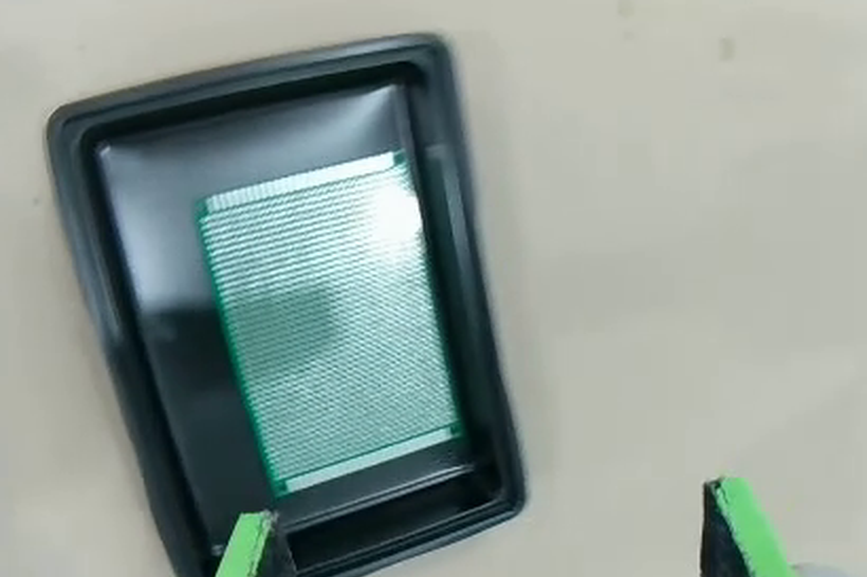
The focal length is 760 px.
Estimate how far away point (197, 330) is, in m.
0.26
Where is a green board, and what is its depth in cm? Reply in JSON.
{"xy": [316, 254], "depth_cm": 27.5}
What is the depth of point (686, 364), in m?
0.36
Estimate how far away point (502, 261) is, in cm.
30.7
